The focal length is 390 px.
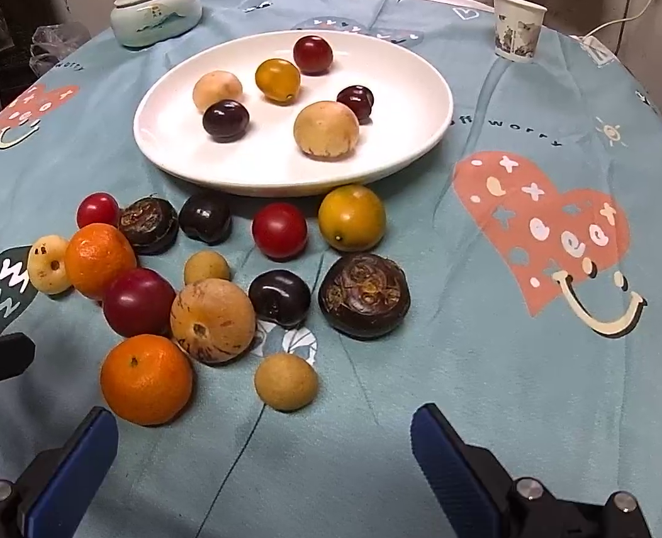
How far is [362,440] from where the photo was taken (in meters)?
0.17

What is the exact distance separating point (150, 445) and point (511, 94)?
42.9 cm

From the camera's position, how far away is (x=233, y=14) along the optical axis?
477 mm

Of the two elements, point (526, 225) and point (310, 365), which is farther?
point (526, 225)

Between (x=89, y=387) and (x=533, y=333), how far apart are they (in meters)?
0.25

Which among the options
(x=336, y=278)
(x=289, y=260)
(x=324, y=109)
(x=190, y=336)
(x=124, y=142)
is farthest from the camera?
(x=124, y=142)

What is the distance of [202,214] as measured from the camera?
221 mm

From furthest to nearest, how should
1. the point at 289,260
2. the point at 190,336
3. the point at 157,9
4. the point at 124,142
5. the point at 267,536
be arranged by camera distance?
the point at 157,9 > the point at 124,142 > the point at 289,260 > the point at 190,336 > the point at 267,536

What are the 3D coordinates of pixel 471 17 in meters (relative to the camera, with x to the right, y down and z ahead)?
(0.230, -0.381, 0.472)

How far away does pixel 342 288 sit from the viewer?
0.19m

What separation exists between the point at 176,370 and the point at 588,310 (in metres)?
0.24

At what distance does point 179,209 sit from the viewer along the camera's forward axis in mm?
241

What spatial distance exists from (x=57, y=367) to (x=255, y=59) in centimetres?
33.2

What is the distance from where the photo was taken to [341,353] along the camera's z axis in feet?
0.63

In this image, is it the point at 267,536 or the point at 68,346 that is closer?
the point at 267,536

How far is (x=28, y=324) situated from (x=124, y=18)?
0.45m

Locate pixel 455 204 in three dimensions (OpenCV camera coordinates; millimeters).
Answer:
(84, -43, 247)

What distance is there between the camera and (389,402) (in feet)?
0.58

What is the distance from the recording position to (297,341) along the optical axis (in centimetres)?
19.6

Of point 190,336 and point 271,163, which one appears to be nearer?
point 190,336

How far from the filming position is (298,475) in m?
0.16

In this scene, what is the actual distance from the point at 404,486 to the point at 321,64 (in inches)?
13.40

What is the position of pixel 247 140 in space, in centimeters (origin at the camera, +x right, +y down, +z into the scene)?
(-6.1, -9.9, 28.0)
